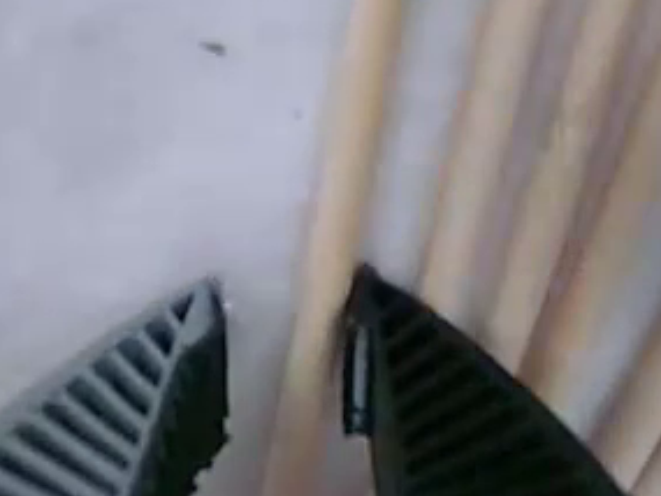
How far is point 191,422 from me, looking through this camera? 11.2 cm
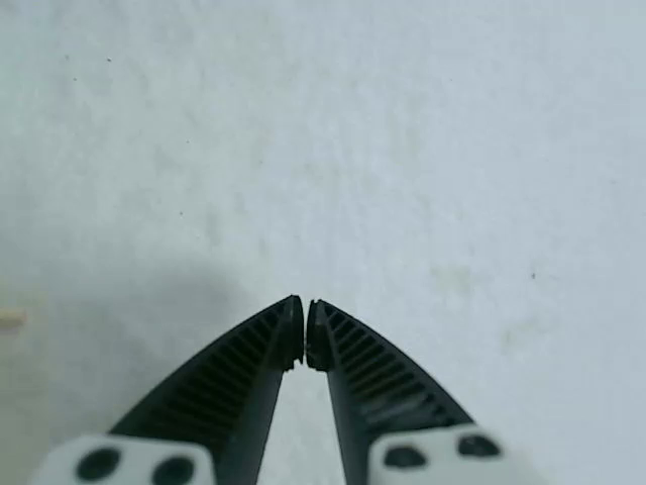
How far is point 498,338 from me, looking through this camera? 22.1 cm
